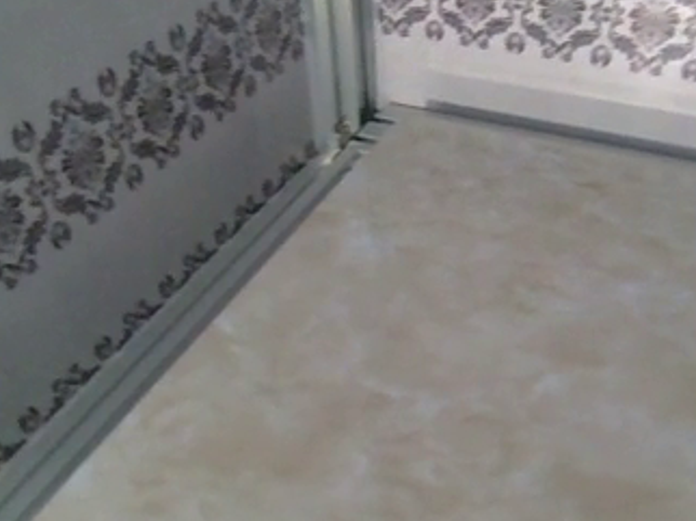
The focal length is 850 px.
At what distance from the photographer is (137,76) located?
18.63 inches

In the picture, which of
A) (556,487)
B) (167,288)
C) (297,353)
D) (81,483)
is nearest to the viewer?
(556,487)

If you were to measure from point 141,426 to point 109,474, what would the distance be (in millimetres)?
28

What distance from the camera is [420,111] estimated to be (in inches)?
25.17

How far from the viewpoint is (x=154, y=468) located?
371mm

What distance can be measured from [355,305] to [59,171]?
0.528 ft

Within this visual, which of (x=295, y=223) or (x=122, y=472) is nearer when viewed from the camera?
(x=122, y=472)

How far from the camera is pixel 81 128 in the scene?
0.445m

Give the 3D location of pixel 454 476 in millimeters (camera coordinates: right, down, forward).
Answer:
(45, 92, 353)

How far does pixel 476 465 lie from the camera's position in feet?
1.168

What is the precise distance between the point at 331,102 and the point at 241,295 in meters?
0.232

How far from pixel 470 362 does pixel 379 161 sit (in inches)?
7.62

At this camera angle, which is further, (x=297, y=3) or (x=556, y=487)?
(x=297, y=3)

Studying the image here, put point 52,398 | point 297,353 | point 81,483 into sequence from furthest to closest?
point 52,398, point 297,353, point 81,483

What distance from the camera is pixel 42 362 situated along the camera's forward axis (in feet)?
1.479

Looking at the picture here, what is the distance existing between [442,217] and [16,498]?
0.271 metres

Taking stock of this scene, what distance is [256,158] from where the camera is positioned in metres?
0.592

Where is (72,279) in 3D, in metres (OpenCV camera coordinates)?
(-0.144, 0.011, 0.460)

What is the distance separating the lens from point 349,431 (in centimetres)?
37.9

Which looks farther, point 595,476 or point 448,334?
point 448,334

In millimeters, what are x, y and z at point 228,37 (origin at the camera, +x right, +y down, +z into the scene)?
(-72, -135, 538)

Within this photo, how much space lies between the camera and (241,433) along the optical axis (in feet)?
1.258

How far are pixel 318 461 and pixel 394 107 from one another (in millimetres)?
353
